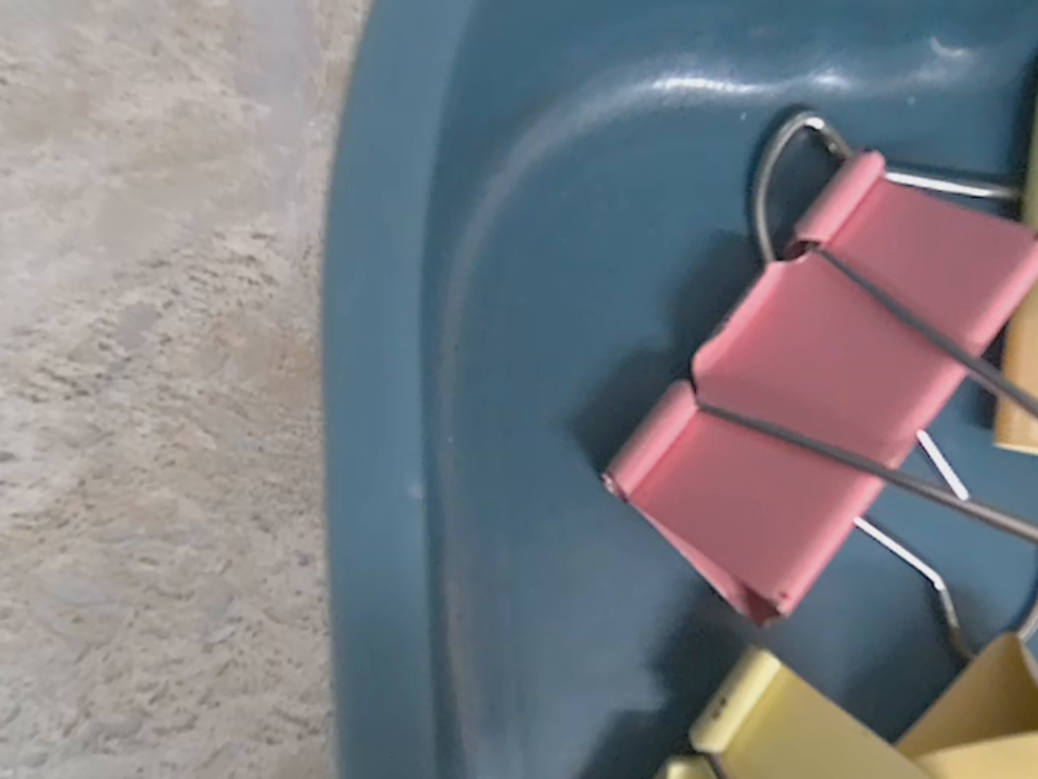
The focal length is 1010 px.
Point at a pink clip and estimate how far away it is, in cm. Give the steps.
Location: (818, 363)
Endpoints: (686, 557), (952, 203)
Apparent span = sqrt((952 - 686)^2 + (557 - 203)^2) = 443 px
Physical span ≈ 5.0 cm
Distance from the camera = focal length * physical span / apparent span = 1010 * 5.0 / 443 = 11.4 cm
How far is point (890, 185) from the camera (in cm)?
11.9
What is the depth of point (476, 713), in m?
0.111
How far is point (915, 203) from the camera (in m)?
0.123
